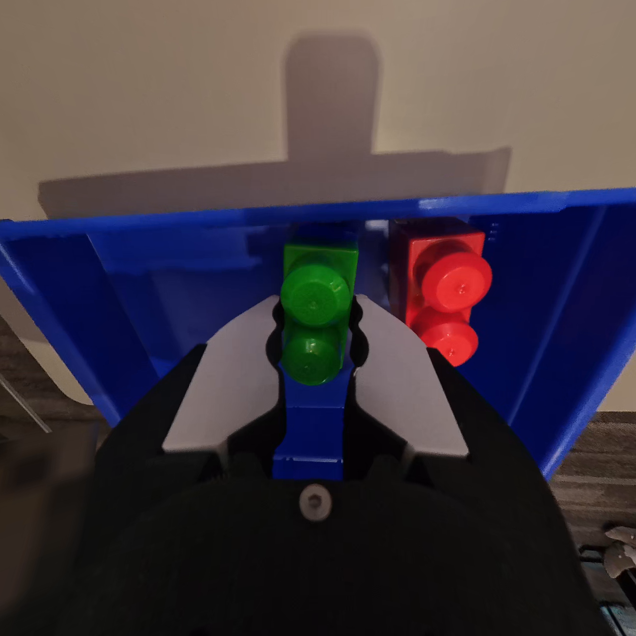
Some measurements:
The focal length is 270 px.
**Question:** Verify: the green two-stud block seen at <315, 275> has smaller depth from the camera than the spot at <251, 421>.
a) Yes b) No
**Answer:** b

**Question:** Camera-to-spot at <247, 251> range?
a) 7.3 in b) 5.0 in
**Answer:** a

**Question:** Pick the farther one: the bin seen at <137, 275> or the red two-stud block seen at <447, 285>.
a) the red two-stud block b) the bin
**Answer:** b

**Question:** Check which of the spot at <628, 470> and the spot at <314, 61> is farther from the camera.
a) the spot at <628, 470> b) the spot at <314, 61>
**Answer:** a

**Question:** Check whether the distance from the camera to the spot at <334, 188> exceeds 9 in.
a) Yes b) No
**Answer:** b

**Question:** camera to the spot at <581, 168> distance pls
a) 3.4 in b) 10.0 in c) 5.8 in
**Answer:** c

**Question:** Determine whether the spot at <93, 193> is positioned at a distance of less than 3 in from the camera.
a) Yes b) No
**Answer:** b

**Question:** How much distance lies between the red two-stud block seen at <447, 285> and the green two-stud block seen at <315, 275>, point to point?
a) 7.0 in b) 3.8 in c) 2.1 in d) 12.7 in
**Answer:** c

